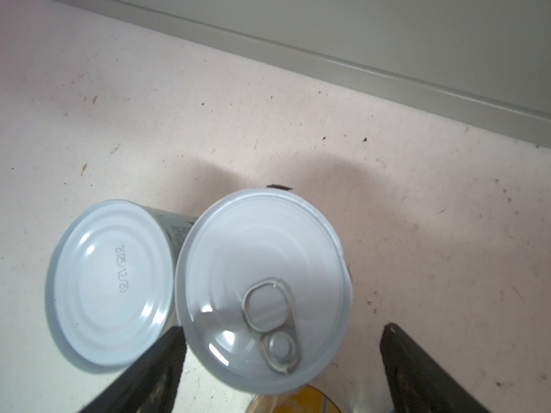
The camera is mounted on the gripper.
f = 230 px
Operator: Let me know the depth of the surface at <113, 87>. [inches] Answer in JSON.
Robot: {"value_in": 8.6}
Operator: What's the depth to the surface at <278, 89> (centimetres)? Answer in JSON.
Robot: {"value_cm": 17.5}
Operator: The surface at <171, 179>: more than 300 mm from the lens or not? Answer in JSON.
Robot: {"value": false}
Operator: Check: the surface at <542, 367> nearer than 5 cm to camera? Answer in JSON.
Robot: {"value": false}
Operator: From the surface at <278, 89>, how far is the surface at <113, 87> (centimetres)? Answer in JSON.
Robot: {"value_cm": 15.9}
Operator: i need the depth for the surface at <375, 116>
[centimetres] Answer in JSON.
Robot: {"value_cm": 15.3}
